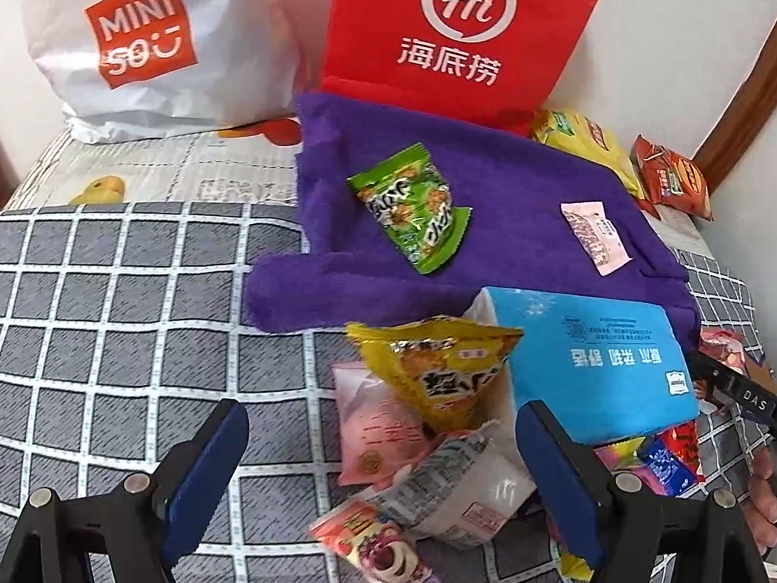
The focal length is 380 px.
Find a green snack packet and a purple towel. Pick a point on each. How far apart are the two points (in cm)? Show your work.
Green snack packet: pixel (404, 191), depth ≈ 23.2 cm
Purple towel: pixel (356, 275), depth ≈ 19.2 cm
Offset across the image ≈ 6.2 cm
Depth offset = 23.2 - 19.2 = 4.0 cm
Total distance = sqrt(offset across the image^2 + depth offset^2) = sqrt(6.2^2 + 4.0^2) = 7.4 cm
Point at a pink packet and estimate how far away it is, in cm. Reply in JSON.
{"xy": [596, 233], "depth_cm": 30.6}
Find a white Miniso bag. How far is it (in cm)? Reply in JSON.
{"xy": [156, 24], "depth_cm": 19.1}
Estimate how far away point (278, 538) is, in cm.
14.5
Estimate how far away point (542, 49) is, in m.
0.28
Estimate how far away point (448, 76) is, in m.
0.31
